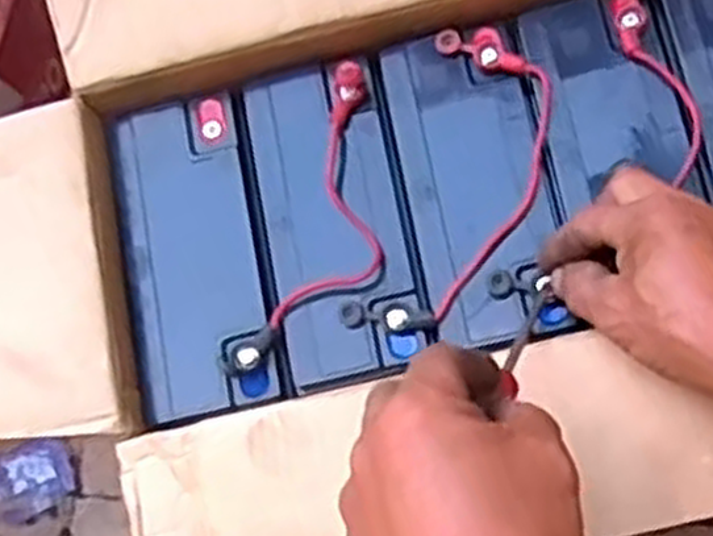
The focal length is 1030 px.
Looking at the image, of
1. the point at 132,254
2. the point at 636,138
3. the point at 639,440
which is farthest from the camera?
the point at 132,254

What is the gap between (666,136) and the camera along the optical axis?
1.689ft

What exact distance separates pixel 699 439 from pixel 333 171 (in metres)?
0.232

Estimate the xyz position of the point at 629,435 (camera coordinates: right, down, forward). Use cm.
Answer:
(12.5, 7.7, 45.9)

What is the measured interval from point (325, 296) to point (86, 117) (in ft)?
0.524

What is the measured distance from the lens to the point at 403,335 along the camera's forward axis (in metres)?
0.520

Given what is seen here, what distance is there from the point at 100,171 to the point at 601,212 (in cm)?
26.8

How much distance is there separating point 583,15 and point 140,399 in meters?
0.306

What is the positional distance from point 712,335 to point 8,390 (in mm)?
333

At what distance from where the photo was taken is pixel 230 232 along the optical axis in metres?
0.551

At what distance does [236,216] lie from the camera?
0.553 metres

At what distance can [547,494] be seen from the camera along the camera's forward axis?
0.315 meters

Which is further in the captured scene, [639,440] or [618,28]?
[618,28]

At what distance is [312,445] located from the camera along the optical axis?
486 millimetres

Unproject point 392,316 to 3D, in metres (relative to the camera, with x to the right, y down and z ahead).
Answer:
(0.019, 0.025, 0.524)

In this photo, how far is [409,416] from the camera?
32.8cm

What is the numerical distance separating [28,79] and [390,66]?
11.63 inches

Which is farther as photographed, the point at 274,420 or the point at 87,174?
the point at 87,174

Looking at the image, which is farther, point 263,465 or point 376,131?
point 376,131

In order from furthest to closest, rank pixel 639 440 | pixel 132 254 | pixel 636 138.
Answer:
pixel 132 254, pixel 636 138, pixel 639 440

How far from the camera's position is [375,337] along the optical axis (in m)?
0.522

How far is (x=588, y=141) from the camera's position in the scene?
20.58 inches

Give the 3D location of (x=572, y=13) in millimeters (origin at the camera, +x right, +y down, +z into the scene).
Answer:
(116, -137, 541)
